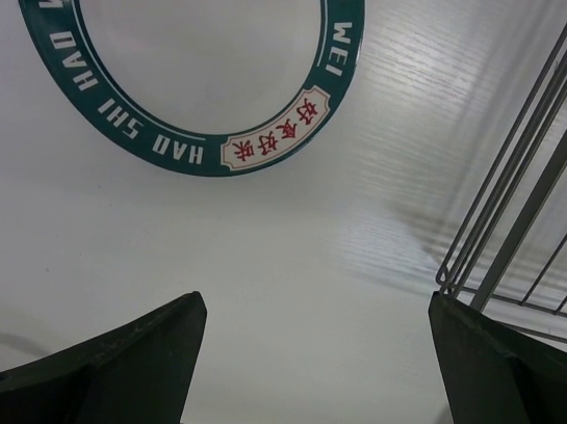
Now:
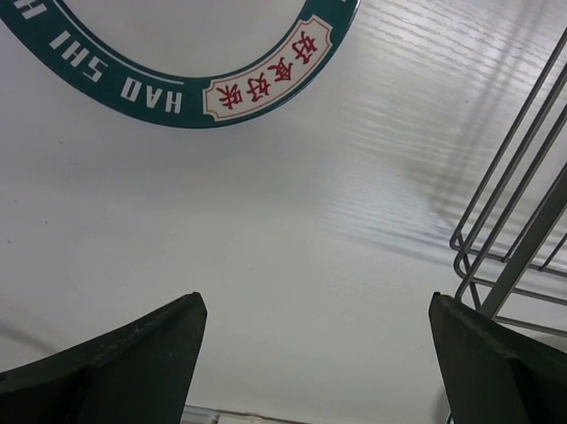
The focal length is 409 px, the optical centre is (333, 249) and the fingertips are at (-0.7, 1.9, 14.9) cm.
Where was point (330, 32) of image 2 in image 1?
[328, 99]
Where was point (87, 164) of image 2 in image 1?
[119, 204]
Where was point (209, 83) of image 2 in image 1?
[226, 139]
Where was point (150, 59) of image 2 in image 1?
[178, 119]
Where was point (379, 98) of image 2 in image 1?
[372, 151]
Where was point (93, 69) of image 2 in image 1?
[131, 128]
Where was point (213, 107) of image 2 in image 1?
[229, 159]
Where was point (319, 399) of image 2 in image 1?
[320, 423]
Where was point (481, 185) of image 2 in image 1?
[462, 226]
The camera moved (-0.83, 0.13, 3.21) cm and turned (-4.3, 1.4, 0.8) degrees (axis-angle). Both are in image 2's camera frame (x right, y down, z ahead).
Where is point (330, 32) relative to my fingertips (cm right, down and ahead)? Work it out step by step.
Match in image 1: (328, 99)
Lens distortion: small
With the camera's turn undone = (328, 99) rotated by (4.3, -1.4, -0.8) degrees = (315, 63)
Disparity in y = 63 - 32 = 31 px
Pixels from centre = 63 - 249 = -186 px
Depth = (focal length * move down - pixels from centre * move ahead) / disparity = (409 * 0.13 - (-186) * 3.21) / 31 = (53.17 - (-597.06)) / 31 = 650.23 / 31 = 21.0 cm
Right of the camera ~ -0.2 cm
Down from the camera ~ -11.3 cm
Offset = (right, down, depth) - fingertips = (-0.2, -11.3, 21.0) - (-0.7, 1.9, 14.9) = (0.5, -13.2, 6.1) cm
Would closing now pinch that exact spot? no
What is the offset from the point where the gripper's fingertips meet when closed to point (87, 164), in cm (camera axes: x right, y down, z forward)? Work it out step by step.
Match in image 1: (119, 204)
Lens distortion: small
With the camera's turn undone = (119, 204) rotated by (4.3, -1.4, -0.8) degrees = (103, 175)
Disparity in x = 103 - 87 = 16 px
Pixels from centre = 103 - 333 = -230 px
Depth = (focal length * move right - pixels from centre * move ahead) / disparity = (409 * (-0.83) - (-230) * 3.21) / 16 = (-339.47 - (-738.3)) / 16 = 398.83 / 16 = 24.9 cm
Right of the camera ~ -15.2 cm
Down from the camera ~ -5.2 cm
Offset = (right, down, depth) - fingertips = (-15.2, -5.2, 24.9) - (-0.7, 1.9, 14.9) = (-14.5, -7.1, 10.0) cm
Would closing now pinch that exact spot? no
